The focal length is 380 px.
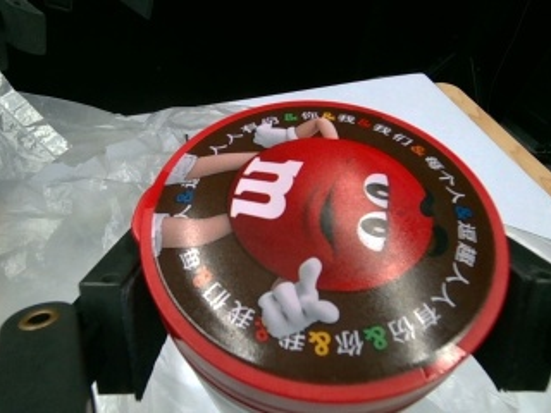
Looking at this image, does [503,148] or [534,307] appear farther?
[503,148]

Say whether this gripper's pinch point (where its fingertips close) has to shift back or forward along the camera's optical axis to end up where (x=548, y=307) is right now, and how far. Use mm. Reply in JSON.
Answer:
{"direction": "back", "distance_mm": 53}

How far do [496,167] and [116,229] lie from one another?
0.378 meters

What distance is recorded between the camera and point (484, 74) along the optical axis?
132.9 cm

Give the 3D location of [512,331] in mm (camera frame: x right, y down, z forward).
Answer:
(40, 21, 63)

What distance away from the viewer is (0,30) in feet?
0.835

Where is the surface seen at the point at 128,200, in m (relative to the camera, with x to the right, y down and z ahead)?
(-0.112, -0.005, 0.284)

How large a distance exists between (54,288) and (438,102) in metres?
0.456

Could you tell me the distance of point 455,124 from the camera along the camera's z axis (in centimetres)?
44.1

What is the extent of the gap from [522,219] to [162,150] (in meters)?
0.334

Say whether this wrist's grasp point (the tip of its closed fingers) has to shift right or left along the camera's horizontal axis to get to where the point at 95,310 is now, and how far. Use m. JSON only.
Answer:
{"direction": "left", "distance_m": 0.037}

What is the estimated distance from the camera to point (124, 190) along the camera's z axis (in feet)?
0.937

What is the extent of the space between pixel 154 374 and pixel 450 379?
201 mm

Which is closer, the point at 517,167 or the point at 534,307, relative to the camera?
the point at 534,307

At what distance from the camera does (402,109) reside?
0.455 metres

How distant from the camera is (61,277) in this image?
267 millimetres

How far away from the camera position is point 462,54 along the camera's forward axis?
4.309 ft

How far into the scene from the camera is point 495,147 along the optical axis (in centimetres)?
41.9

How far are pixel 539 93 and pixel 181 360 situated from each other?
1518 mm

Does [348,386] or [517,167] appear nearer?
[348,386]

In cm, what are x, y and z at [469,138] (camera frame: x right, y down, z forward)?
(22.0, -7.7, 42.5)

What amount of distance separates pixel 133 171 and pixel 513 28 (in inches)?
53.68

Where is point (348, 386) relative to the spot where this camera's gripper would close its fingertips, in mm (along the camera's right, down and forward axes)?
(1, 15, -68)

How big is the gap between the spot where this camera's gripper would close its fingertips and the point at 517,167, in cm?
38.4

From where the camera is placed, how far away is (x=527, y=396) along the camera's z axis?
0.253 m
